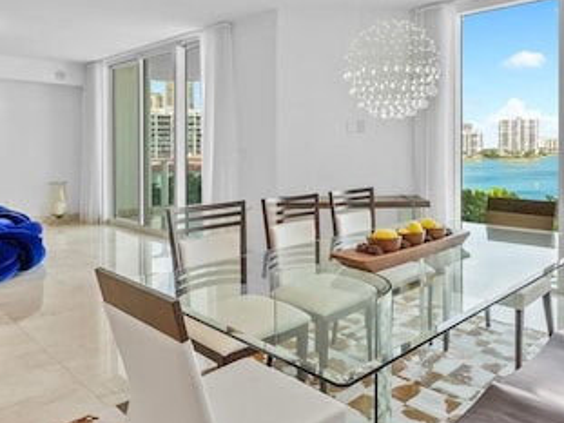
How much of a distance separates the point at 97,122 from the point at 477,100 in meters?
5.90

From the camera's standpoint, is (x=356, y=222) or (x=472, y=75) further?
(x=472, y=75)

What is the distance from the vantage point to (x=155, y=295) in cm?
124

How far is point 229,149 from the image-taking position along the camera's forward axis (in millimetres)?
5428

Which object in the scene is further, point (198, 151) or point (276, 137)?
point (198, 151)

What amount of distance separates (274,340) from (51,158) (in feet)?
24.7

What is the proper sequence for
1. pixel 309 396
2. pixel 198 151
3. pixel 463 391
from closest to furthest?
pixel 309 396
pixel 463 391
pixel 198 151

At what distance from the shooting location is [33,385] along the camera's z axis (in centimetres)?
284

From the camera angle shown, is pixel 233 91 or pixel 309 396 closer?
pixel 309 396

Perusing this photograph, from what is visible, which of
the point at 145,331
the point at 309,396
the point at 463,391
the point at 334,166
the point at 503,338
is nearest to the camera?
the point at 145,331

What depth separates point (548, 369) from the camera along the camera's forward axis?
1.80 m

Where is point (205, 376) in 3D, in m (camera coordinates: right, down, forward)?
(-0.24, 0.53, 1.75)

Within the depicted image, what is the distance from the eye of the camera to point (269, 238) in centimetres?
305

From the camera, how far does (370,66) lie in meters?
2.85

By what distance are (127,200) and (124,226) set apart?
40 cm

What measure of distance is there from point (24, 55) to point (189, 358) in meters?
7.64

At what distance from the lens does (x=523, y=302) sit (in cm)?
253

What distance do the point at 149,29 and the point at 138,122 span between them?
2079 mm

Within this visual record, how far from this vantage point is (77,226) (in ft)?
26.6

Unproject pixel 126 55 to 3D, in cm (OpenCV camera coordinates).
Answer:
(-226, -231, 733)

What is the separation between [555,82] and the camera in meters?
3.85

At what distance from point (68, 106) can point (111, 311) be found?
7.80 m

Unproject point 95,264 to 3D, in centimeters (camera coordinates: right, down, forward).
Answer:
(-193, 51, 554)
